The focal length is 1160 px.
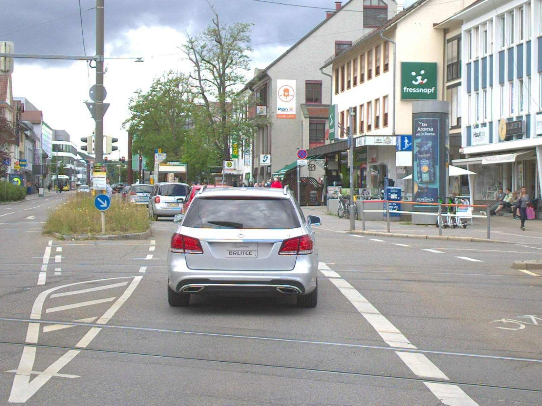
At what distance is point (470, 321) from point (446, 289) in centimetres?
349

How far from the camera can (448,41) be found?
61.9 metres

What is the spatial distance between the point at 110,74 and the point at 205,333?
26.3 meters

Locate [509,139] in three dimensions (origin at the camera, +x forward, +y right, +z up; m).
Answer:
(53.55, 11.01, 2.91)

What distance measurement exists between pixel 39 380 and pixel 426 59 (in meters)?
54.3

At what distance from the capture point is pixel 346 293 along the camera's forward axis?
16495 millimetres

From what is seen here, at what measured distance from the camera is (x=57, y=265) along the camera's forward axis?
2164 cm

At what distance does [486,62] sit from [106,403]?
50.5m

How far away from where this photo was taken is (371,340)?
11.8m

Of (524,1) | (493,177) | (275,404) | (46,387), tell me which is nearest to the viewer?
(275,404)

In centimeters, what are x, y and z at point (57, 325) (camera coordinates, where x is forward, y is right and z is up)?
(1282, -236, -135)

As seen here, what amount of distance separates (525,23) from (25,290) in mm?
38353

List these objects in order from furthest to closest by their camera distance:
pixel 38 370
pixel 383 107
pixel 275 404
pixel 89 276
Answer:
pixel 383 107 → pixel 89 276 → pixel 38 370 → pixel 275 404

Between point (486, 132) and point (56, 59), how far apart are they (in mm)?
26100

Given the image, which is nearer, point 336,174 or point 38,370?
point 38,370

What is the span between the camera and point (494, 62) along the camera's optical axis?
2199 inches

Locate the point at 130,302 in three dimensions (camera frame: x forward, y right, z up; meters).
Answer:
(15.29, -1.85, -1.30)

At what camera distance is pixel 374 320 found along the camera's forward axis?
13.5m

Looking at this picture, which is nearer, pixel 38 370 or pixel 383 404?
pixel 383 404

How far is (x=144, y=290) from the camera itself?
16750 millimetres

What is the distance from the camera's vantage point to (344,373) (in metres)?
9.85

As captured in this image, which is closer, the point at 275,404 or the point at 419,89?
the point at 275,404

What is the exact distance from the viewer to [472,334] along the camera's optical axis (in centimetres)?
1229
